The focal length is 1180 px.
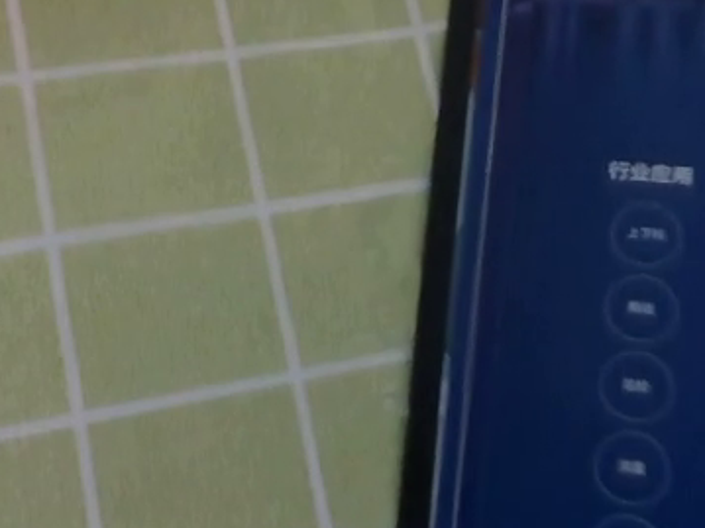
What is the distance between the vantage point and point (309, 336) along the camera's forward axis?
310 millimetres

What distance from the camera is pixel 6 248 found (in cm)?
31.2

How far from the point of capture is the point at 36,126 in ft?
1.06

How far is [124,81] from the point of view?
330 mm
